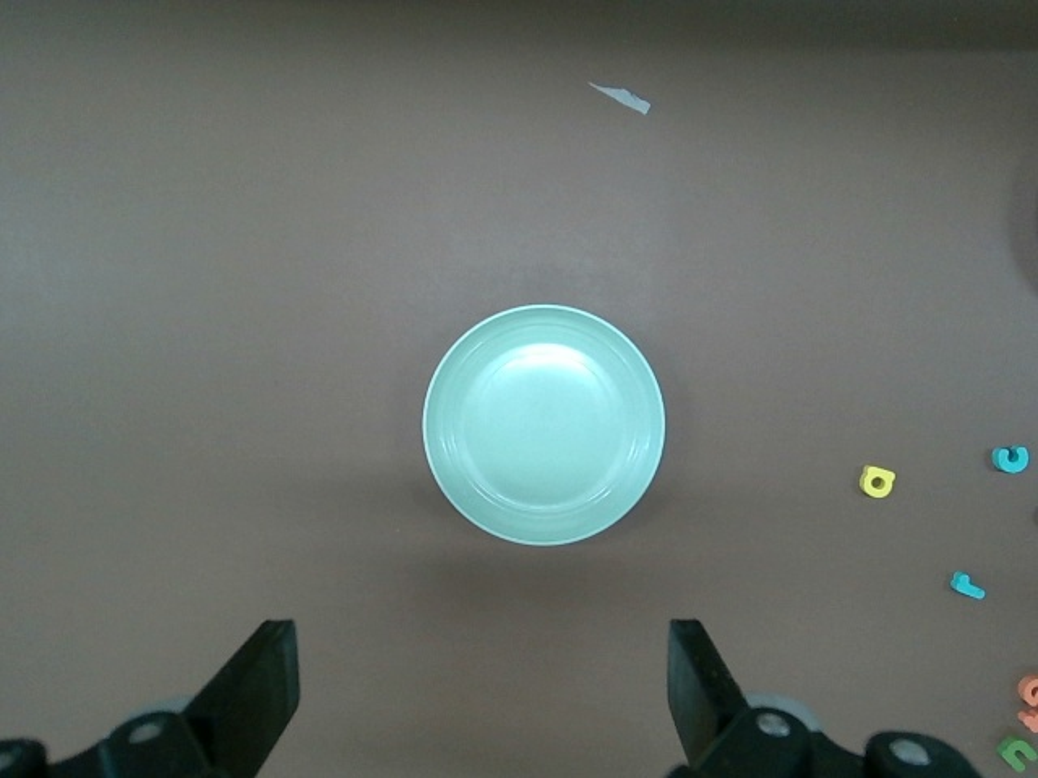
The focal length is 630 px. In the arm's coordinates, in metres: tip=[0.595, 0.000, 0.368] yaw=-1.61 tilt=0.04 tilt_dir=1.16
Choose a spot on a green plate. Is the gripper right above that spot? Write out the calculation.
Green plate: at (542, 420)
Spot straight below the gripper: (528, 436)
Error right in the picture: about 0.012 m
Error up in the picture: about 0.013 m
Picture right, in the arm's axes = (cos(yaw), sin(yaw)) = (cos(-1.61), sin(-1.61)) = (-0.039, -0.999)
Picture up, in the arm's axes = (-sin(yaw), cos(yaw)) = (0.999, -0.039)
Move = error right * picture right + error up * picture up = 0.012 * (-0.039, -0.999) + 0.013 * (0.999, -0.039) = (0.013, -0.012) m
Target = tip + move = (0.595, 0.000) + (0.013, -0.012) = (0.608, -0.012) m
Distance to move = sqrt(0.013^2 + (-0.012)^2) = 0.018 m
Lined up (within 0.02 m)? 0.018 < 0.02, so yes
